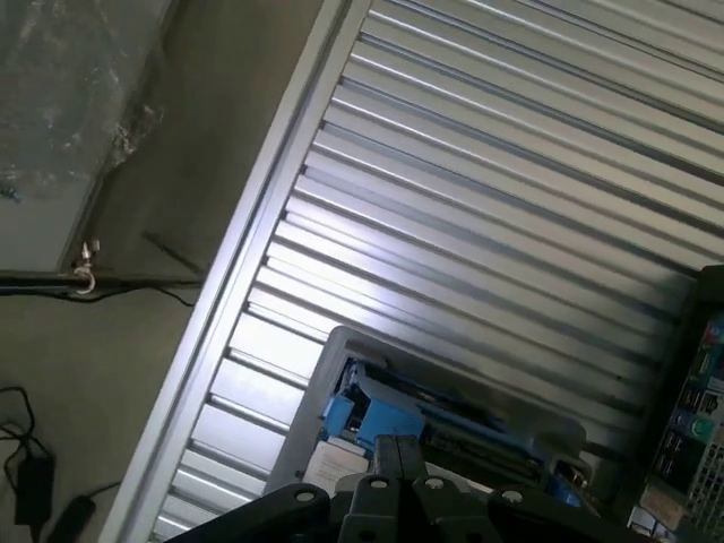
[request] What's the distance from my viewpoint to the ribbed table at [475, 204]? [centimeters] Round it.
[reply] 36 centimeters
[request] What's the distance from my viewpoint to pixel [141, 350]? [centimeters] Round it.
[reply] 121 centimeters
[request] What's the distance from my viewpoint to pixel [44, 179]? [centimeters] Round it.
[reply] 107 centimeters
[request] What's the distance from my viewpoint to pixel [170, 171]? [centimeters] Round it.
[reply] 122 centimeters
